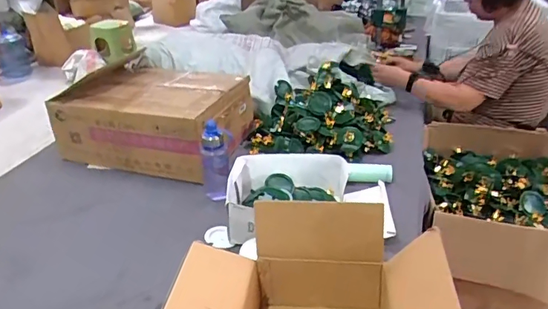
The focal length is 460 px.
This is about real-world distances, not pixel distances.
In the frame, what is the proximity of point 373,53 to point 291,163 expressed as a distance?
0.814m

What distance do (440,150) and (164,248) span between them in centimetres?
90.8

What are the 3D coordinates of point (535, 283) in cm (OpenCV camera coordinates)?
(63.1, 31.1, 110.2)

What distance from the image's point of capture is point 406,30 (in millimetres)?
1951

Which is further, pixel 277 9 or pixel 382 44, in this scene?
pixel 277 9

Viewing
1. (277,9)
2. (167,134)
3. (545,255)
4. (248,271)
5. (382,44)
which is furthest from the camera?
(277,9)

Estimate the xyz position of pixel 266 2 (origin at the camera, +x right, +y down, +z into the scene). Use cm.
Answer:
(-3.8, -81.8, 246.3)

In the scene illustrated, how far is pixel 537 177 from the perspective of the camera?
128.7 cm

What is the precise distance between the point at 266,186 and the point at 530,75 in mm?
801

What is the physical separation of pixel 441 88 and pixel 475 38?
0.551 metres

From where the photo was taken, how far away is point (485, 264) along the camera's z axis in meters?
1.097

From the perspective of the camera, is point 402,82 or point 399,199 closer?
point 399,199

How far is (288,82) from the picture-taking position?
1.700m

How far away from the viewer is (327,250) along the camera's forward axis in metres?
0.828

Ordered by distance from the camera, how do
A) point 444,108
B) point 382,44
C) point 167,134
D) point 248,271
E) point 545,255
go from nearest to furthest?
1. point 248,271
2. point 545,255
3. point 167,134
4. point 444,108
5. point 382,44

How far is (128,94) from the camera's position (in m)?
1.432

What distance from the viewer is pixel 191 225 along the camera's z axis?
1.170m

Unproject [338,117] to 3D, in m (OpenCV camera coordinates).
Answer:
(0.200, -0.113, 1.405)

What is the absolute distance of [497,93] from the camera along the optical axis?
134.4 centimetres

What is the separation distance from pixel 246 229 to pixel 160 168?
44.7 cm

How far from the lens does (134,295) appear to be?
3.387 feet

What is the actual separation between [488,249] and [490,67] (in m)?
0.527

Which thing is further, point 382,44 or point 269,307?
point 382,44
